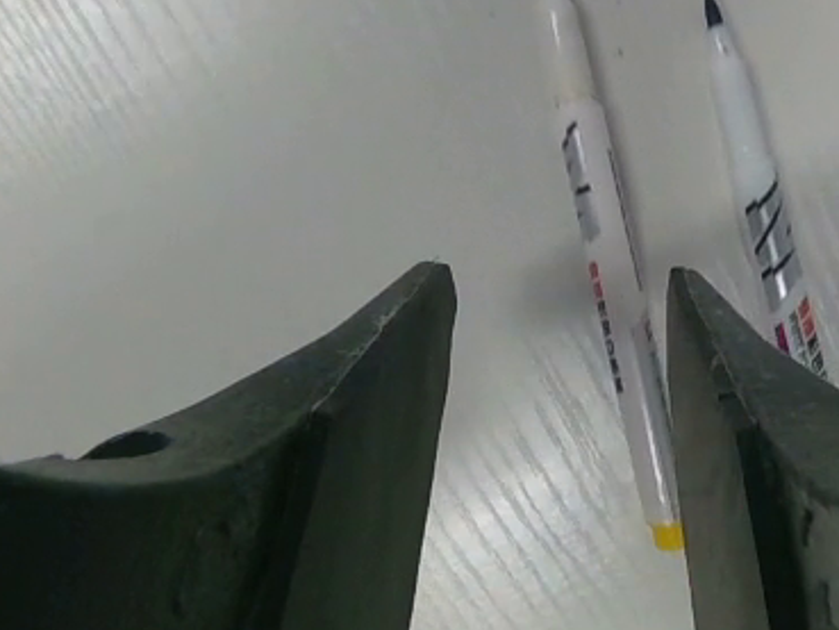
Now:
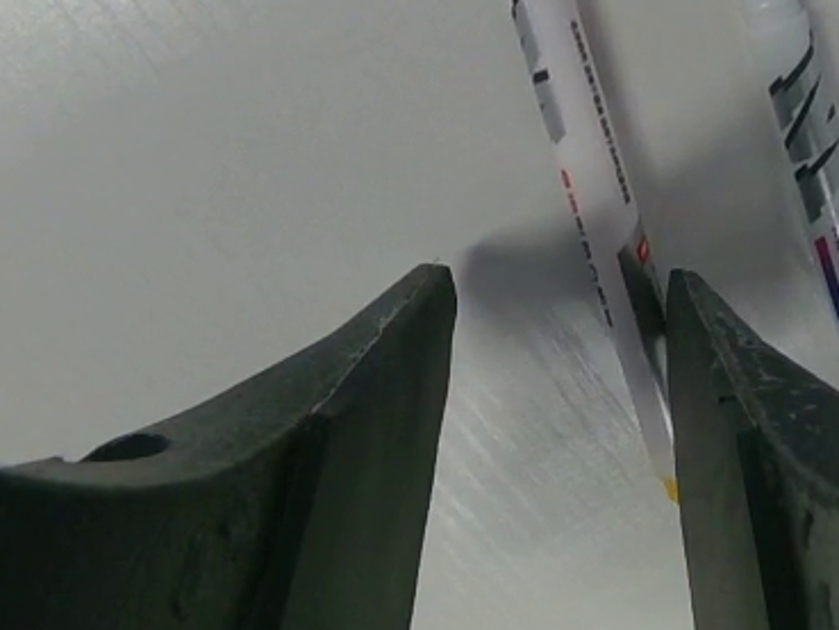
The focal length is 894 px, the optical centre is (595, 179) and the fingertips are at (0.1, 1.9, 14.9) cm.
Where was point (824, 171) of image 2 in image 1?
[782, 273]
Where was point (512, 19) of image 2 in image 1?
[561, 147]
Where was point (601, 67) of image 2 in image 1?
[624, 186]
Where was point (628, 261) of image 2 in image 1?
[639, 338]
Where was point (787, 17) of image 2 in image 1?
[760, 159]
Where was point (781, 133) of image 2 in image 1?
[752, 242]
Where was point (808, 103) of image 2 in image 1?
[772, 222]
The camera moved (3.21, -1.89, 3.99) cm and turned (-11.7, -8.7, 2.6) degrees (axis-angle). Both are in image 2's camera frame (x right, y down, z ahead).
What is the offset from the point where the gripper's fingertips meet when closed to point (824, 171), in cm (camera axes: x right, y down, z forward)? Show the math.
In image 1: (782, 273)
Lens distortion: small
With the camera's turn undone = (782, 273) rotated by (11.7, 8.7, -2.6) degrees = (930, 77)
Parallax in x = 930 − 824 = 106 px
Pixels from centre = 930 − 595 = 335 px
Depth = (focal length × move right − pixels from centre × move ahead) / parallax = (894 × 3.21 − 335 × 3.99) / 106 = (2869.74 − 1336.65) / 106 = 1533.09 / 106 = 14.5 cm
Right of the camera = (x − centre x) × depth / focal length = (824 − 595) × 14.5 / 894 = 3.7 cm
Down from the camera = (y − centre y) × depth / focal length = (171 − 179) × 14.5 / 894 = -0.1 cm
From the fingertips = (right, down, depth) − fingertips = (3.7, -0.1, 14.5) − (0.1, 1.9, 14.9) = (3.6, -2.0, -0.4) cm
Would the fingertips close on that exact spot? maybe
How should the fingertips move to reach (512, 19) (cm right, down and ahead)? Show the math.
In image 1: (561, 147)
Lens distortion: small
With the camera's turn undone = (561, 147) rotated by (11.7, 8.7, -2.6) degrees = (693, -42)
Parallax in x = 693 − 512 = 181 px
Pixels from centre = 693 − 595 = 98 px
Depth = (focal length × move right − pixels from centre × move ahead) / parallax = (894 × 3.21 − 98 × 3.99) / 181 = (2869.74 − 391.02) / 181 = 2478.72 / 181 = 13.7 cm
Right of the camera = (x − centre x) × depth / focal length = (512 − 595) × 13.7 / 894 = -1.3 cm
Down from the camera = (y − centre y) × depth / focal length = (19 − 179) × 13.7 / 894 = -2.5 cm
From the fingertips = (right, down, depth) − fingertips = (-1.3, -2.5, 13.7) − (0.1, 1.9, 14.9) = (-1.4, -4.4, -1.2) cm
Would the fingertips close on that exact spot? no
